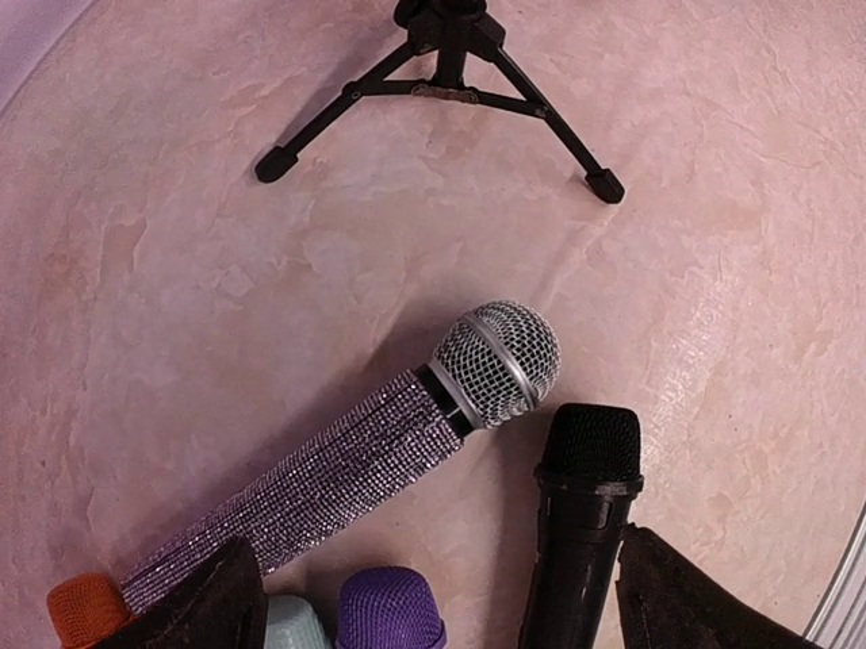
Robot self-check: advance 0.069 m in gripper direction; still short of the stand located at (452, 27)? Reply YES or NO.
YES
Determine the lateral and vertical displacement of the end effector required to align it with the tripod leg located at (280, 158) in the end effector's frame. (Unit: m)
left by 0.080, then up by 0.064
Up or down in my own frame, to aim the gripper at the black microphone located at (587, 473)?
down
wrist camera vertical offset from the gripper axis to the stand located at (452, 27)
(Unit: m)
up by 0.125
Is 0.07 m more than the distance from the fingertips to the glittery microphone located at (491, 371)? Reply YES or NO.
NO
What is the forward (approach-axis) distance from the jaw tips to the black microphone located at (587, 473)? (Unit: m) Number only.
0.074
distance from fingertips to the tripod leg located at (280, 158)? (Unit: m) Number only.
0.208
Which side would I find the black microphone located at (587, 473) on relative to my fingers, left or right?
right
